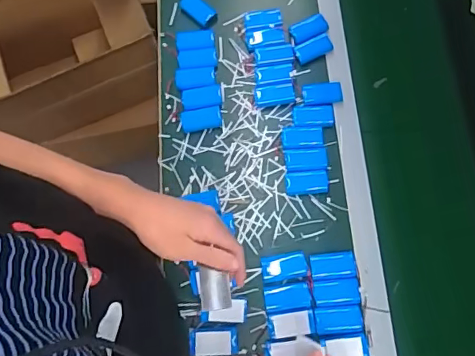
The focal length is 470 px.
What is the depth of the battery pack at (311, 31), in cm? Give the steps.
Edge pixels: (290, 38), (326, 21)
Real size ≈ 7.2 cm
Size in pixels = sqrt((326 - 290)^2 + (38 - 21)^2) = 40 px
Depth = focal length * real size / size in pixels = 470 * 7.2 / 40 = 84.6 cm
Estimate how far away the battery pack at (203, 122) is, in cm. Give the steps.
Edge pixels: (180, 123), (222, 117)
Real size ≈ 7.3 cm
Size in pixels = sqrt((222 - 180)^2 + (123 - 117)^2) = 42 px
Depth = focal length * real size / size in pixels = 470 * 7.3 / 42 = 81.7 cm
